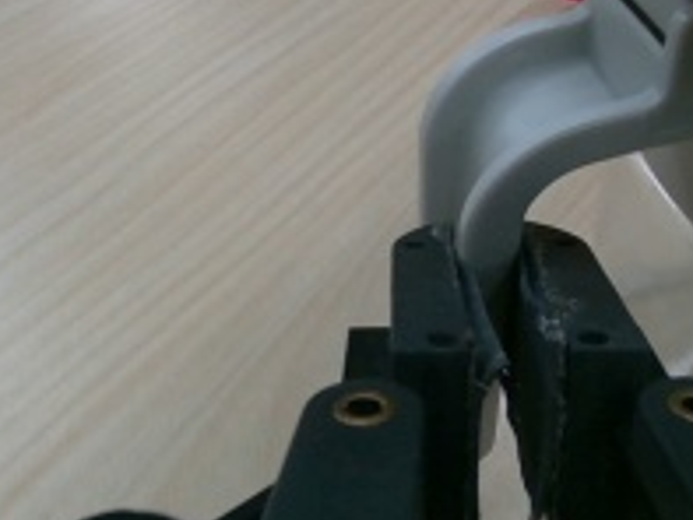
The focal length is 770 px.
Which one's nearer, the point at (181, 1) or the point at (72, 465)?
point at (72, 465)
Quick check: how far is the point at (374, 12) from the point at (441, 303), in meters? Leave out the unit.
0.218
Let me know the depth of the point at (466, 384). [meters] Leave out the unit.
0.079
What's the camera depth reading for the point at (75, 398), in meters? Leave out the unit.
0.182
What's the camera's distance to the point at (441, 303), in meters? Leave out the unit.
0.088
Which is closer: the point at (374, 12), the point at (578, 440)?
point at (578, 440)
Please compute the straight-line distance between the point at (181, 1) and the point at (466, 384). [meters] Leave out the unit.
0.266
